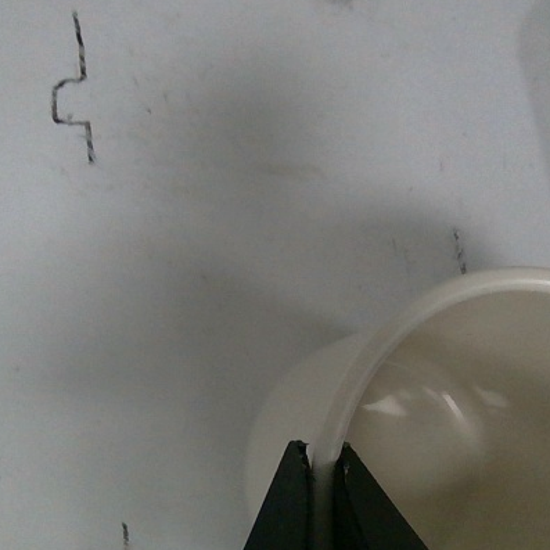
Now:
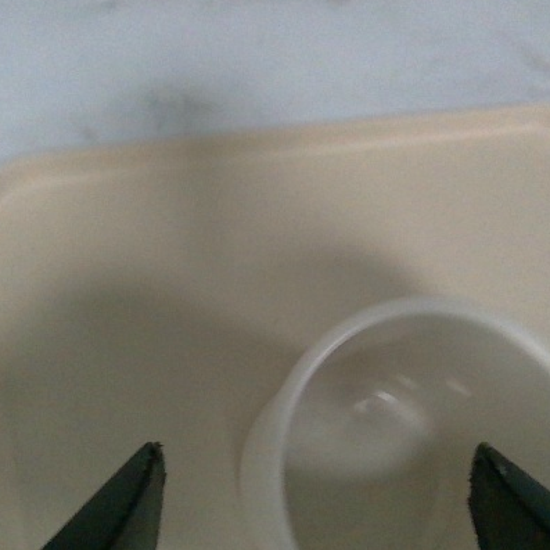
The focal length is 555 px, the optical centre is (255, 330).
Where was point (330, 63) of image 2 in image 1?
out of view
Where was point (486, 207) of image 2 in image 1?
out of view
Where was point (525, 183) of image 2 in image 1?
out of view
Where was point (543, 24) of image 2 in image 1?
out of view
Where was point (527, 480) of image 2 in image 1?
on the gripper
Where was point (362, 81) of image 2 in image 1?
out of view
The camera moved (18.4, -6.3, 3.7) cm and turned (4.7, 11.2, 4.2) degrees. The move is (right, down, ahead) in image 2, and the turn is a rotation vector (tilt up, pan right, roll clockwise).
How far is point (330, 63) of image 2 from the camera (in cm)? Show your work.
In image 1: out of view, so can't triangulate
Depth by eye ≈ 27.5 cm
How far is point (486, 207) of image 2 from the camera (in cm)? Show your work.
In image 1: out of view, so can't triangulate
Depth by eye ≈ 26.3 cm
